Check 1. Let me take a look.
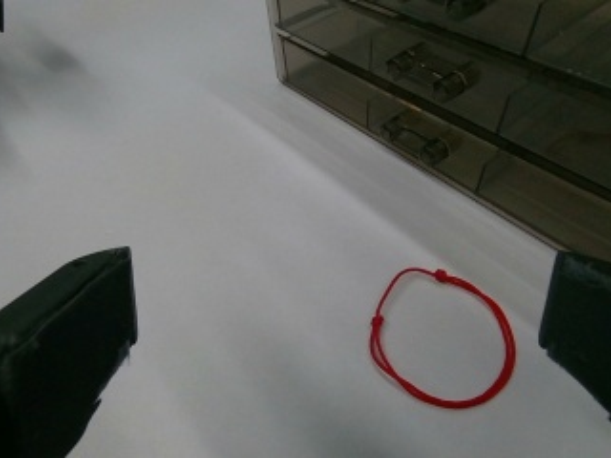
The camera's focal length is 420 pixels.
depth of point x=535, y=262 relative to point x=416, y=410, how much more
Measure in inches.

1.2 in

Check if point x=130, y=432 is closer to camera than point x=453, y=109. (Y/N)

Y

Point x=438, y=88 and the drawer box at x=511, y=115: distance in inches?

1.1 in

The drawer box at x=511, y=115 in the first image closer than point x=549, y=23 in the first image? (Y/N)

N

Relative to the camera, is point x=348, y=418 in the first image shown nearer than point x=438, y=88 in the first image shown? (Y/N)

Y

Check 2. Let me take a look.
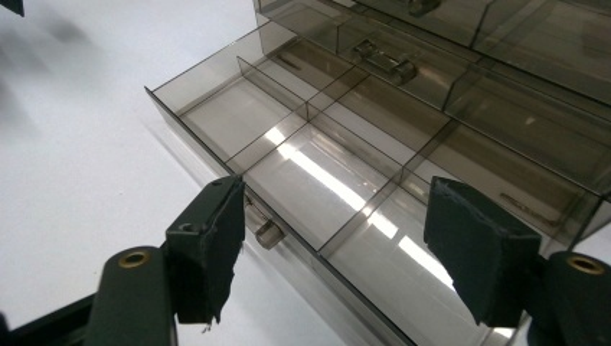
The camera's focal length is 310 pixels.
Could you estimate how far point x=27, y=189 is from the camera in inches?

7.6 in

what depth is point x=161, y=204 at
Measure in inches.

7.1 in

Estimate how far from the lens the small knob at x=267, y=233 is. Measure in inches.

5.7 in

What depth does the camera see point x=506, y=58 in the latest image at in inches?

4.7 in

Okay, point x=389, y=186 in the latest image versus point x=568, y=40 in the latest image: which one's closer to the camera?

point x=568, y=40 in the latest image

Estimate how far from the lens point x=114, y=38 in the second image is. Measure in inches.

11.2 in

